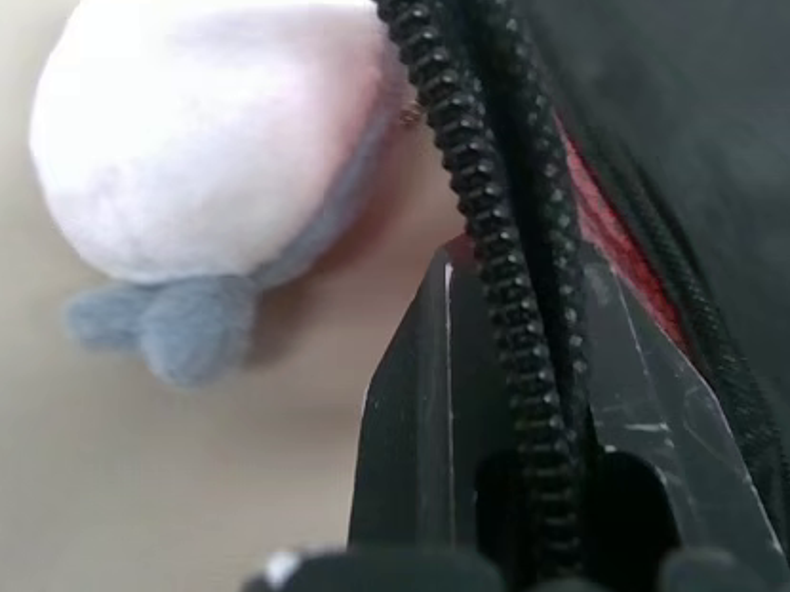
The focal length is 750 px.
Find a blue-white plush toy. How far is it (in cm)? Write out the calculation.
Position in the image: (244, 177)
Edges: (51, 59), (354, 215)
Size in the image = √((354 − 51)² + (215 − 59)²) = 341 px
Real size ≈ 6.0 cm
Distance = focal length × real size / size in the image = 750 × 6.0 / 341 = 13.2 cm
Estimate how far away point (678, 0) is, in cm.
21.2
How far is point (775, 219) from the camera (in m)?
0.179
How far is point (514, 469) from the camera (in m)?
0.061
